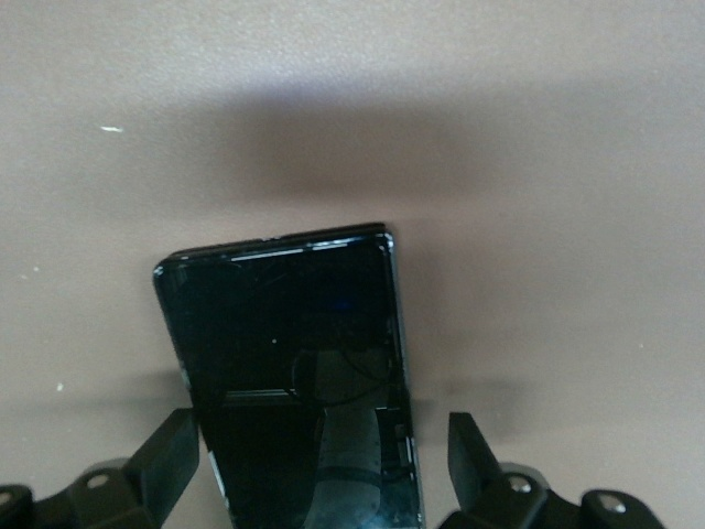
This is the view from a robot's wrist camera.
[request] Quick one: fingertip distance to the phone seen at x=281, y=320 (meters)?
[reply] approx. 0.056 m
